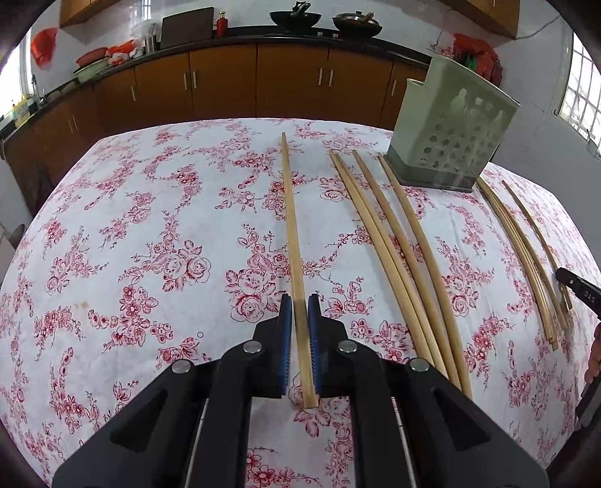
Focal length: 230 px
Distance between the spot at pixel [459, 129] and the spot at pixel [440, 84] please
[A] 5.7 cm
[B] 3.0 cm
[A] 5.7 cm
Judging from the image, how far is the spot at pixel [326, 217] from the spot at pixel [391, 61]?
[A] 272.1 cm
[B] 134.7 cm
[B] 134.7 cm
Find out if the spot at pixel [348, 184] is farther than 16 cm from the camera
[A] Yes
[B] No
[A] Yes
The spot at pixel [440, 84] is how far from the camera?
[A] 7.1 cm
[B] 2.1 cm
[C] 13.2 cm
[D] 3.8 cm
[C] 13.2 cm
